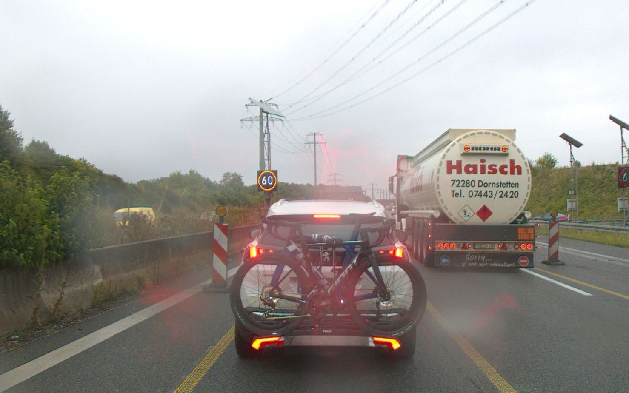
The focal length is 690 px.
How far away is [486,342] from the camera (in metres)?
7.89

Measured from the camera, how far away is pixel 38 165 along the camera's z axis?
246 ft

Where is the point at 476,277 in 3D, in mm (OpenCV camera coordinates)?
(3682, 1762, 15473)

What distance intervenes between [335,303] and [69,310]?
5.20 metres

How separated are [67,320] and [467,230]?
31.9 feet

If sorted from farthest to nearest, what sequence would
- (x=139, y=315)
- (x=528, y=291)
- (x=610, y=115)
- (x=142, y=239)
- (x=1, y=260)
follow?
(x=610, y=115) → (x=142, y=239) → (x=528, y=291) → (x=139, y=315) → (x=1, y=260)

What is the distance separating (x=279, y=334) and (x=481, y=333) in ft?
11.9

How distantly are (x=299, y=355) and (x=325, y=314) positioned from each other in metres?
0.39

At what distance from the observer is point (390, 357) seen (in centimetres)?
572

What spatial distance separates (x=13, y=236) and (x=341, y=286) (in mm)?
4356

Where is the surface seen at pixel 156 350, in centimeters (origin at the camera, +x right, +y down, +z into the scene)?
(-168, 156, 739)

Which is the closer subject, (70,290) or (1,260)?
(1,260)

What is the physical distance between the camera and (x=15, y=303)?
8309mm

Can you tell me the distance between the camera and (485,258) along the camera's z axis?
15.9 m

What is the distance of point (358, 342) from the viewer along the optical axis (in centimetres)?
559

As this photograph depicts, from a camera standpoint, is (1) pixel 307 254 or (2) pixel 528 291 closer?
(1) pixel 307 254

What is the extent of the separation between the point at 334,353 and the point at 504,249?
11.1 m

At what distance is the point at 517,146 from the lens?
52.7ft

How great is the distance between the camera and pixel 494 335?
26.6 ft

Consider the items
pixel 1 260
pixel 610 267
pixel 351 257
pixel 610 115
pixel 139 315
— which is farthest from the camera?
pixel 610 115

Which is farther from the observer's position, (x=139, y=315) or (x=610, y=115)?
(x=610, y=115)

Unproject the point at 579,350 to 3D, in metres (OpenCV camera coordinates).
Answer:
(2.92, 1.61, 7.41)

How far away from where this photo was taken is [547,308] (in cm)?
1035
